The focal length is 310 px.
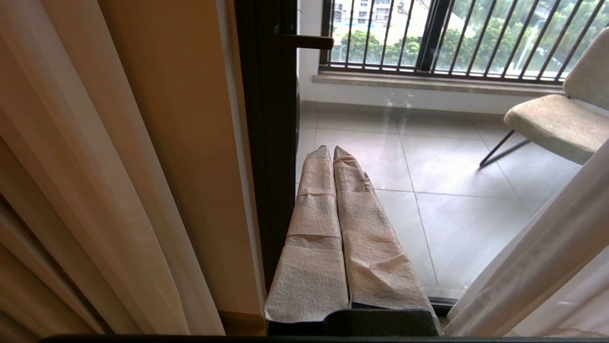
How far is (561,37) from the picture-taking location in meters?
1.818

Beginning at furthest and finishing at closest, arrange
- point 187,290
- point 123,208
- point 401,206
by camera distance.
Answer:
point 401,206 → point 187,290 → point 123,208

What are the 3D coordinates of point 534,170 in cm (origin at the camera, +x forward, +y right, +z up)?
(177.9, 128.5, 7.3)

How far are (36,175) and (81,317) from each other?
15.60 inches

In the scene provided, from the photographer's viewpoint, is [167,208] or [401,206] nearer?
[167,208]

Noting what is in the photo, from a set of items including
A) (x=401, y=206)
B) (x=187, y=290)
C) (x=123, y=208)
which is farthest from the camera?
(x=401, y=206)

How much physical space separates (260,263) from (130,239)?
1.438 feet

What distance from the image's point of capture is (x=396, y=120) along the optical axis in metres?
2.038

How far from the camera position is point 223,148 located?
25.04 inches

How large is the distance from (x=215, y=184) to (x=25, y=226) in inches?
14.46

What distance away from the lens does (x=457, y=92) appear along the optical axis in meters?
1.974

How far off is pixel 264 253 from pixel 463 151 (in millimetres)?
1423

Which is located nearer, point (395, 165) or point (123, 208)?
point (123, 208)

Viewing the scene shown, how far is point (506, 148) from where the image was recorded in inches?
73.06

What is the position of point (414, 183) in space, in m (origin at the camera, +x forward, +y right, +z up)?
(1.688, 0.572, -0.007)

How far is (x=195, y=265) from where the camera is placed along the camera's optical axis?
30.90 inches

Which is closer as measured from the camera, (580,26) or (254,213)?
(254,213)

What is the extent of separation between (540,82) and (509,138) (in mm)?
559

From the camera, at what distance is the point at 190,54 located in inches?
20.35

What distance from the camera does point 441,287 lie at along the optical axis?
1.299 meters

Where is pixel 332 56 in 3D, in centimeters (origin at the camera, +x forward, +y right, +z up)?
(202.2, 15.7, 81.7)

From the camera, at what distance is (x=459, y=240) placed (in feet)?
4.796

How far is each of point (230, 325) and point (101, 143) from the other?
842mm
